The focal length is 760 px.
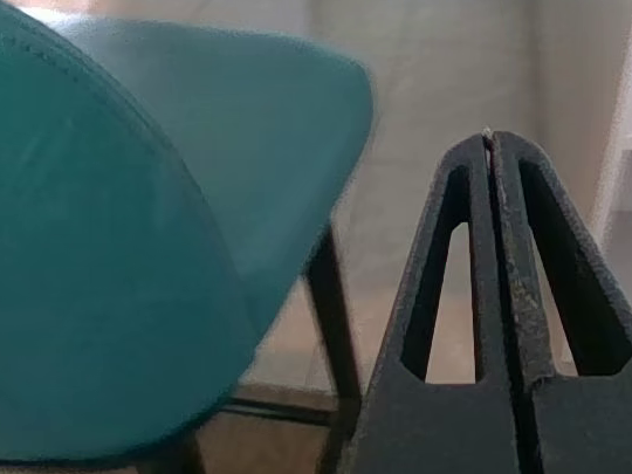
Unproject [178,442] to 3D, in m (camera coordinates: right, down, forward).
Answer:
(-0.066, 0.102, 0.398)

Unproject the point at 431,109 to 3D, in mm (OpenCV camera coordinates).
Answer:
(260, -284, 1640)

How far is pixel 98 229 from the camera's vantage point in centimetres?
27.8

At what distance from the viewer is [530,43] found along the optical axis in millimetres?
1845

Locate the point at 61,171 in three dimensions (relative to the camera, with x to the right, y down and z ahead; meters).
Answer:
(-0.080, -0.022, 0.255)

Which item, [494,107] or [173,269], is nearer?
[173,269]

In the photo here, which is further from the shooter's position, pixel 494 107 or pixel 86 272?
pixel 494 107

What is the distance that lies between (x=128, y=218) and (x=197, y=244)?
3.8cm

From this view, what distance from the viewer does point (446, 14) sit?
6.562 feet

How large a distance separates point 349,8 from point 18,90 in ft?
6.323

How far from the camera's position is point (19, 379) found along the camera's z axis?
0.327m

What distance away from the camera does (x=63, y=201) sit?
0.263 meters

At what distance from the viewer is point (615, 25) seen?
74.8 cm

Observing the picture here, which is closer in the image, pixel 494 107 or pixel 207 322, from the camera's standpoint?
pixel 207 322

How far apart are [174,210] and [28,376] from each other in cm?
9.6

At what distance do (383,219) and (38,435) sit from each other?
1.037 m

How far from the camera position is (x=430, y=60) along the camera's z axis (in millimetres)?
1811

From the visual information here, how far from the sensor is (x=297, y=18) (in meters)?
2.031

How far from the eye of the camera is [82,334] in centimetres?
31.4

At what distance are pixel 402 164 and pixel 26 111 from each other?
4.221ft

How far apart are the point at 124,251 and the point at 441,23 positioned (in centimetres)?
180.5
